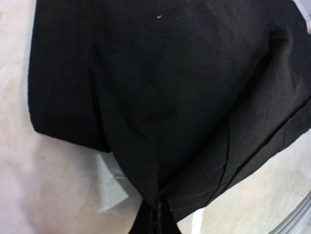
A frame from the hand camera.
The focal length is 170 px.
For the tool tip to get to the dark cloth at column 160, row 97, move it 0 centimetres to the right, 5 centimetres up and 3 centimetres forward.
